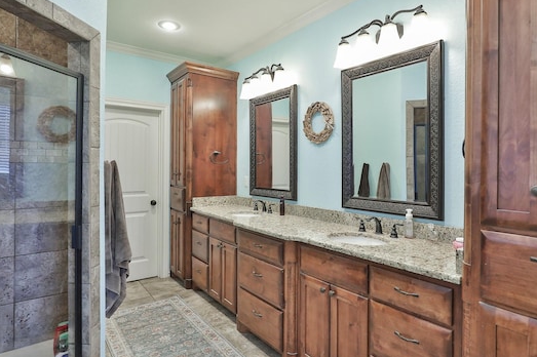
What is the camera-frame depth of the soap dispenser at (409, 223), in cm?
207.0
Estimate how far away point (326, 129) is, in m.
2.785
